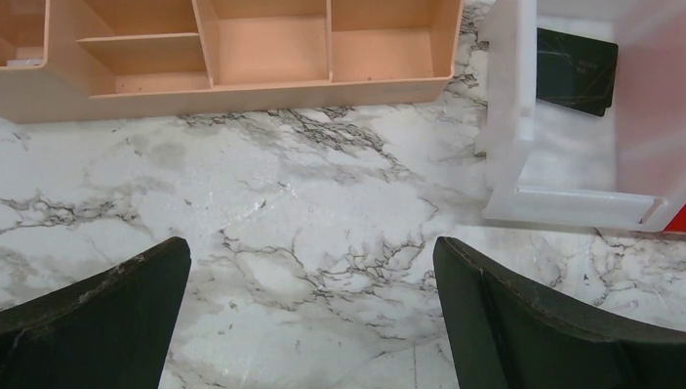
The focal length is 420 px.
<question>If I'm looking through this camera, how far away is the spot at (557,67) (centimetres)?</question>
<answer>32.6 cm</answer>
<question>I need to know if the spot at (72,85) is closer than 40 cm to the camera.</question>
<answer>yes</answer>
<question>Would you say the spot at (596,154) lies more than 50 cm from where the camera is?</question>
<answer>no</answer>
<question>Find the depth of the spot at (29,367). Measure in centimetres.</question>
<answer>6.8 cm</answer>
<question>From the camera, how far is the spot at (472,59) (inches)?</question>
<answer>13.1 in</answer>
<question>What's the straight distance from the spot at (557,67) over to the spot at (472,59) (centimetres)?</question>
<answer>6.4 cm</answer>
